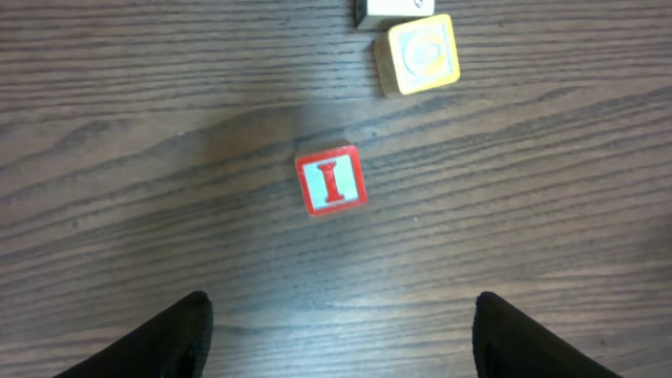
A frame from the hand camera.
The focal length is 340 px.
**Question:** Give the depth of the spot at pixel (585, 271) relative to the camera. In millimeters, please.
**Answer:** I'd estimate 229 millimeters.

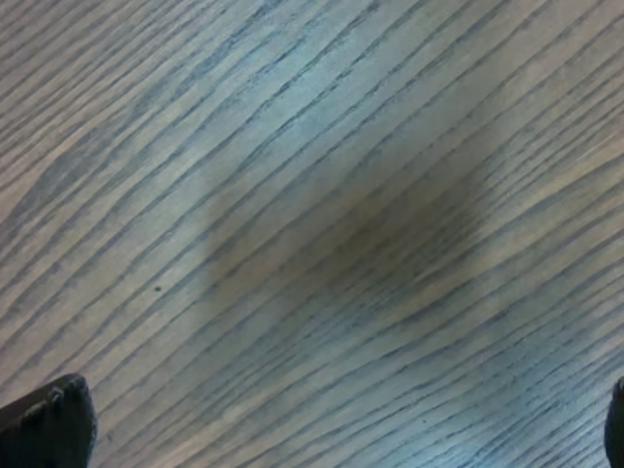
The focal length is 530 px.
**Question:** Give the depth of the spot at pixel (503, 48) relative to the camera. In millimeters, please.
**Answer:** I'd estimate 190 millimeters.

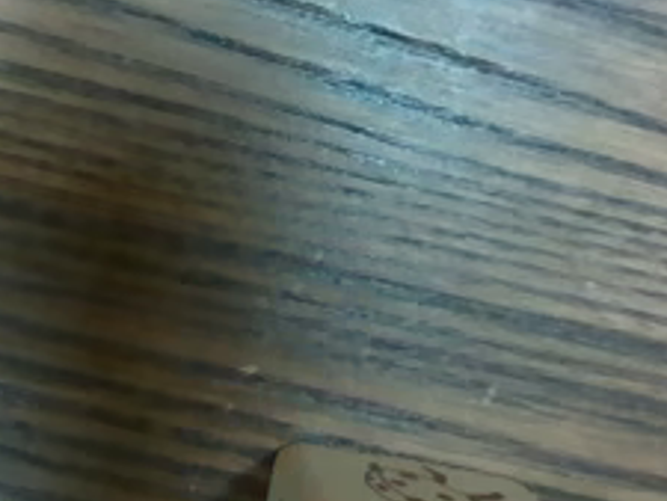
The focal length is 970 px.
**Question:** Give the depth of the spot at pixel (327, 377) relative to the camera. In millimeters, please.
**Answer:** I'd estimate 112 millimeters.

